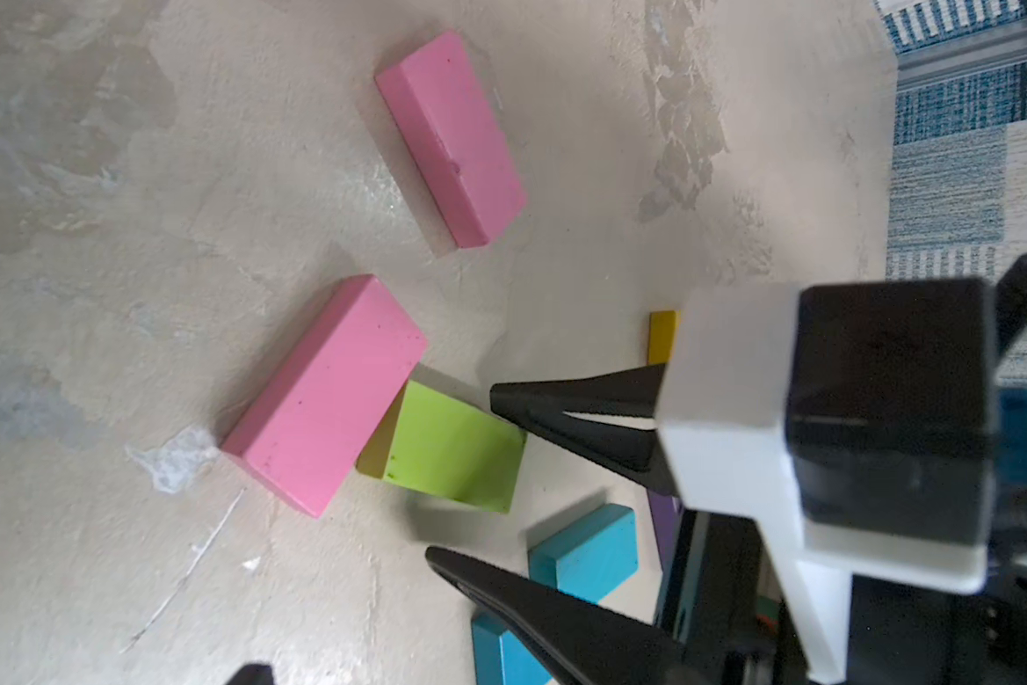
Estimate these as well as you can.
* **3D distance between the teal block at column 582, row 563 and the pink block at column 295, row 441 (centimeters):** 13.8
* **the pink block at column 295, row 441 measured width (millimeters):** 29
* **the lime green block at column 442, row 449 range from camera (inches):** 7.2
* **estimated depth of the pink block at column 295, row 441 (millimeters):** 149
